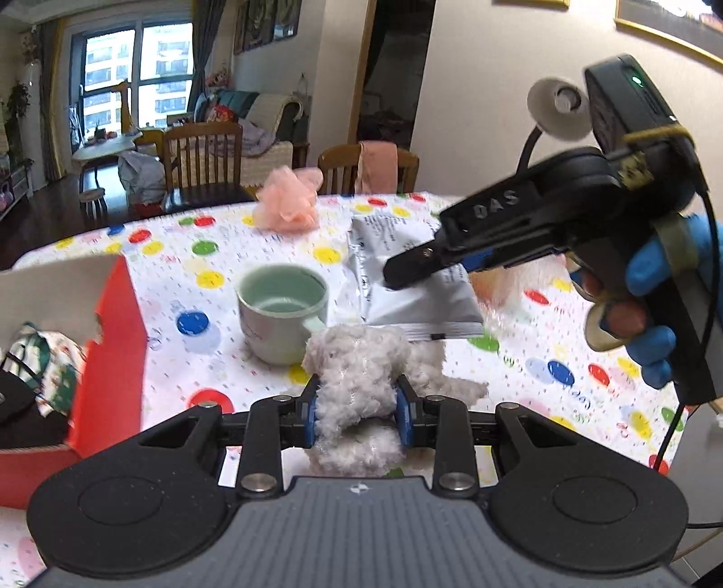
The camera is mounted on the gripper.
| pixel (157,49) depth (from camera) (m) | 3.024 |
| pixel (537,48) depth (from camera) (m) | 0.694 |
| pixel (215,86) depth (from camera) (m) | 3.605 |
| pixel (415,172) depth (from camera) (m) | 1.297 |
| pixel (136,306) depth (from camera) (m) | 0.291 |
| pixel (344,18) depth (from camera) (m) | 1.605 |
